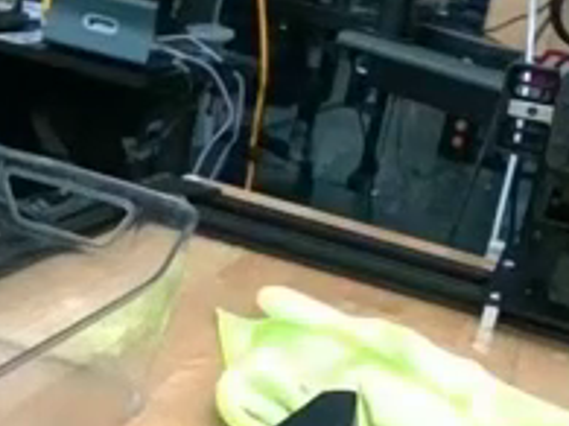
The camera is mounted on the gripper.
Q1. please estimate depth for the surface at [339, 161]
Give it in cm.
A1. 325.4 cm

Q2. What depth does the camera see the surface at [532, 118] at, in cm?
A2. 58.5 cm

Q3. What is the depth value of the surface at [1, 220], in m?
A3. 0.554 m

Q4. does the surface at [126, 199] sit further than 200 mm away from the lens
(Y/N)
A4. Y

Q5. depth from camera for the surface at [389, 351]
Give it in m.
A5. 0.525 m

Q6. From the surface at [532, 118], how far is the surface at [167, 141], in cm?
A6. 195.3 cm

